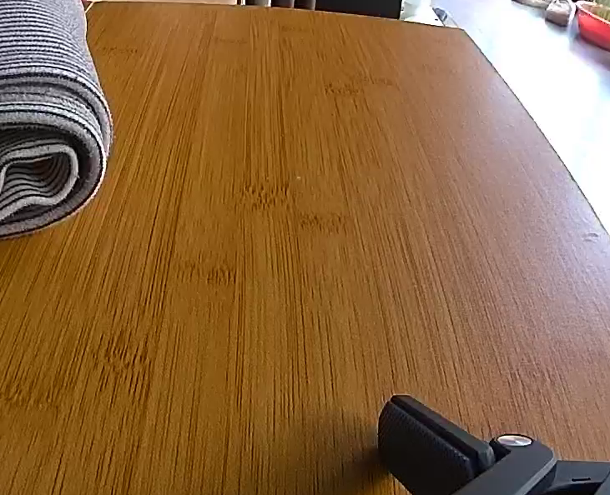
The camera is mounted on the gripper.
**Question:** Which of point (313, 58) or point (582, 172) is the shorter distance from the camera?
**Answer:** point (313, 58)

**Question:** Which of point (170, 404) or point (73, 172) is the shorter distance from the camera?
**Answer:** point (170, 404)

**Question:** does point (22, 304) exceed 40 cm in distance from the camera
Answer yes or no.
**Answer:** no

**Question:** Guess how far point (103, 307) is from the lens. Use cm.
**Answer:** approx. 18.1 cm

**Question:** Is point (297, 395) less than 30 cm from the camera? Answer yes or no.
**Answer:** yes

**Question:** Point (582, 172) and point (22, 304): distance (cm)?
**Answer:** approx. 151.9 cm

